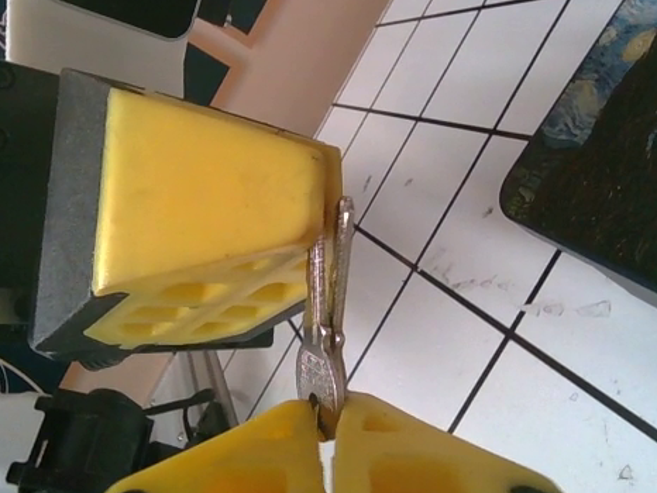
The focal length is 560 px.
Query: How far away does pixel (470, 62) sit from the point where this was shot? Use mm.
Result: 415 mm
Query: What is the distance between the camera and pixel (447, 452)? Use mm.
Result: 72 mm
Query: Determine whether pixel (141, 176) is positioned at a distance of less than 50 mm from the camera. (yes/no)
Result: no
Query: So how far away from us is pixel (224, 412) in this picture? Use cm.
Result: 50.9 cm
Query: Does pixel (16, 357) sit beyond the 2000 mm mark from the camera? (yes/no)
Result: no
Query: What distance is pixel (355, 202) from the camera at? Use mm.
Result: 480 mm
